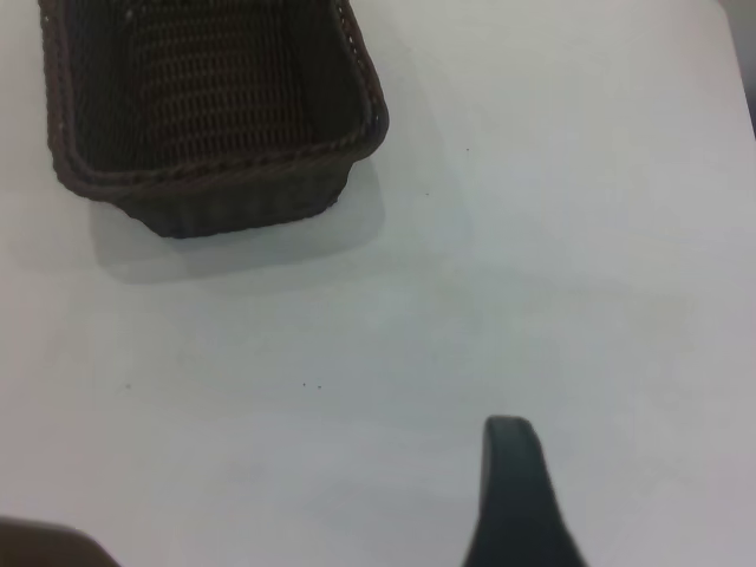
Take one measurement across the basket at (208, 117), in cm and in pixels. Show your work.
Physical span ≈ 19.7 cm
Edge pixels: (49, 118), (388, 118)
Span in pixels = 388 − 49 = 339 px
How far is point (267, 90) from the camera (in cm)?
57.3
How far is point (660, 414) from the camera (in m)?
0.47
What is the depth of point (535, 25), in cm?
66.0
